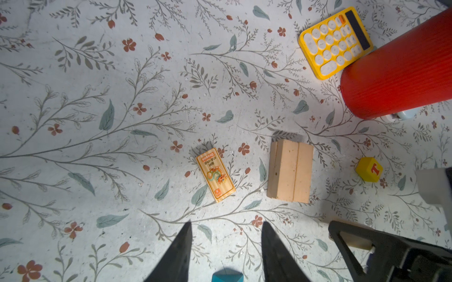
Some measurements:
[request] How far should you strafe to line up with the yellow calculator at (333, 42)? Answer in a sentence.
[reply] Lining my fingers up with the yellow calculator at (333, 42) takes a sideways move of 7.6 in to the right.
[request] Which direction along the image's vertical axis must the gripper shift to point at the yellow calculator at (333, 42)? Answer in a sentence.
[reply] In the wrist camera frame, the gripper points at the yellow calculator at (333, 42) by going up.
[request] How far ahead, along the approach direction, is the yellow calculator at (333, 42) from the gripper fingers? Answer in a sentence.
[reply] In the pointing direction, the distance still to close between the jaws and the yellow calculator at (333, 42) is 10.2 in.
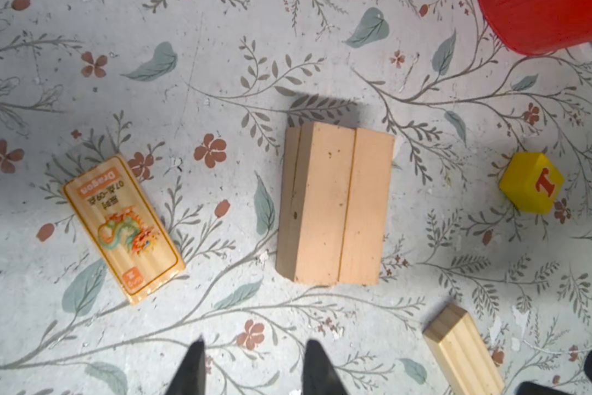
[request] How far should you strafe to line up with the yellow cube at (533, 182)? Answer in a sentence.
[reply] Lining my fingers up with the yellow cube at (533, 182) takes a sideways move of 7.5 in to the right.
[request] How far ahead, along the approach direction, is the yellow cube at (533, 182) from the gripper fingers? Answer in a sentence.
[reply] In the pointing direction, the distance still to close between the jaws and the yellow cube at (533, 182) is 5.9 in.
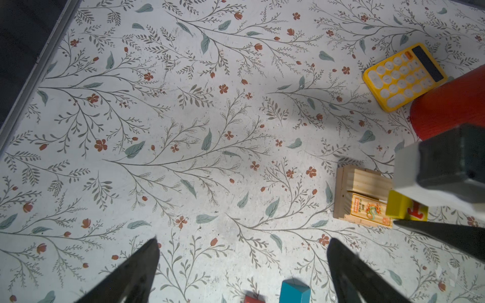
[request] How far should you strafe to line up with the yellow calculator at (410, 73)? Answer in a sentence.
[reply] Lining my fingers up with the yellow calculator at (410, 73) takes a sideways move of 12.4 in to the right.
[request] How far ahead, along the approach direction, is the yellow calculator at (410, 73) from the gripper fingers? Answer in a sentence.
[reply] In the pointing direction, the distance still to close between the jaws and the yellow calculator at (410, 73) is 11.0 in.
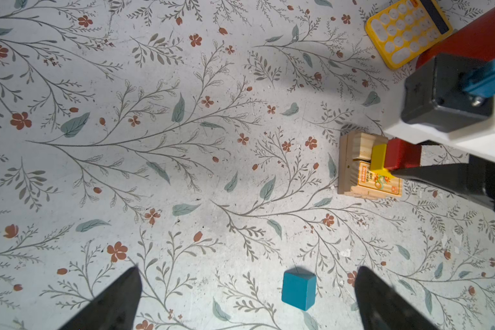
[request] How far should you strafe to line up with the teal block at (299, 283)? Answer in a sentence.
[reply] Lining my fingers up with the teal block at (299, 283) takes a sideways move of 2.4 in to the right.
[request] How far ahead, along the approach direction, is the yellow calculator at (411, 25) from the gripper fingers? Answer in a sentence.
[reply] In the pointing direction, the distance still to close between the jaws and the yellow calculator at (411, 25) is 12.9 in.
